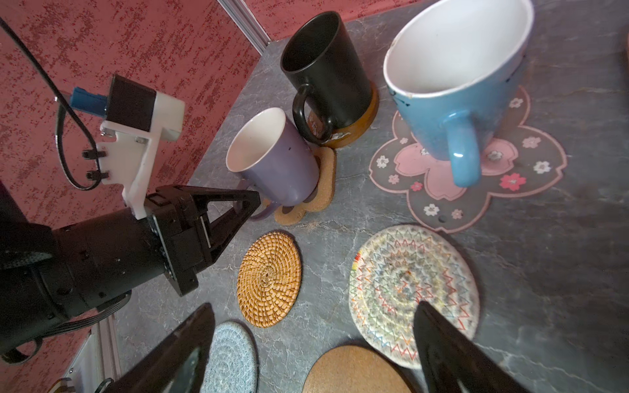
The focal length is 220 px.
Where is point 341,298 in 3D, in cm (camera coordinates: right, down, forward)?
(3.2, 10.3, 22.4)

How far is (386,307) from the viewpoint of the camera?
0.194m

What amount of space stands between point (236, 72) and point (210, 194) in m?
0.526

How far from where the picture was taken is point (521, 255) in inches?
6.46

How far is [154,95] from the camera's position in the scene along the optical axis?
0.164 m

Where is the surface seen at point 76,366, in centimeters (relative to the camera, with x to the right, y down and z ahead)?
(-50.3, 35.4, 47.4)

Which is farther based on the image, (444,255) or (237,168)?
(237,168)

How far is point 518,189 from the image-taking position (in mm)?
178

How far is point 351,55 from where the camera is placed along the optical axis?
241mm

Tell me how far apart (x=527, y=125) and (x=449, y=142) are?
0.407 feet

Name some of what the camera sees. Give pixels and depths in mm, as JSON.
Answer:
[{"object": "brown disc", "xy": [364, 119], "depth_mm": 287}, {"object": "pink flower coaster", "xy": [510, 170], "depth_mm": 186}, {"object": "brown paw coaster", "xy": [311, 200], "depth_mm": 287}]

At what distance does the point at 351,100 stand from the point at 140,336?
50.7cm

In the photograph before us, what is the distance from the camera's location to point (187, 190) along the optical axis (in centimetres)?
18.3

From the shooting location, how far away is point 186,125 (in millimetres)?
553

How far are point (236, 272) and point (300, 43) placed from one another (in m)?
0.301

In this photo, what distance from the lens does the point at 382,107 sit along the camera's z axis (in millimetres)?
291

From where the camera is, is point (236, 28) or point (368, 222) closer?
point (368, 222)

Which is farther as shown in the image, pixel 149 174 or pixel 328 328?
pixel 328 328
